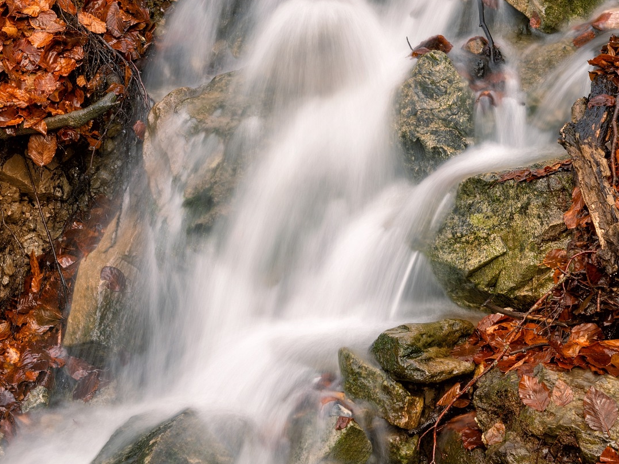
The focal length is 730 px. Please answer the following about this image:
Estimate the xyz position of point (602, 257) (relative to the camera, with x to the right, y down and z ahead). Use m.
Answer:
(1.32, 0.12, 3.30)

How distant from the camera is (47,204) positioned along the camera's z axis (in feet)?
17.9

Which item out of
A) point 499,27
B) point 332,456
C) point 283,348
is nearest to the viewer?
point 332,456

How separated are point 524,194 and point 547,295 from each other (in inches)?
23.7

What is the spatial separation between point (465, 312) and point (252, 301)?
144 cm

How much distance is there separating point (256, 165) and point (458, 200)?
1.56 meters

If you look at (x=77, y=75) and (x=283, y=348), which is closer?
(x=283, y=348)

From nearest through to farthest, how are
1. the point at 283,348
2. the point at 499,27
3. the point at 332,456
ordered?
the point at 332,456, the point at 283,348, the point at 499,27

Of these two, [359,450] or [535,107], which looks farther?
[535,107]

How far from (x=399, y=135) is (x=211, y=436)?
2255mm

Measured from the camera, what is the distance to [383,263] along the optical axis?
4398mm

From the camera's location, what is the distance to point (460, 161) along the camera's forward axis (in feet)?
14.8

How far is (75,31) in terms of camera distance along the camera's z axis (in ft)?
17.1

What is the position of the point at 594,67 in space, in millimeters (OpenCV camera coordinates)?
(1684, -975, 4359)

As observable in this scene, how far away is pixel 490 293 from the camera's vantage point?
3.88 meters

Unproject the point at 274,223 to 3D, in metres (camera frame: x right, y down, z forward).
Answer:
(-0.24, -0.06, 4.88)

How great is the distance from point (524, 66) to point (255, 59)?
1943mm

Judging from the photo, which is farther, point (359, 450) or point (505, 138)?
point (505, 138)

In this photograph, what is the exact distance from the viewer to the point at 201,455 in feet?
12.0

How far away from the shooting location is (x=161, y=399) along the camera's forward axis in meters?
4.59

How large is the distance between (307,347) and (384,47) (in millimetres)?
2486

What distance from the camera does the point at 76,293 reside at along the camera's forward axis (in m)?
5.17

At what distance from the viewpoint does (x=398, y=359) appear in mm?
3577
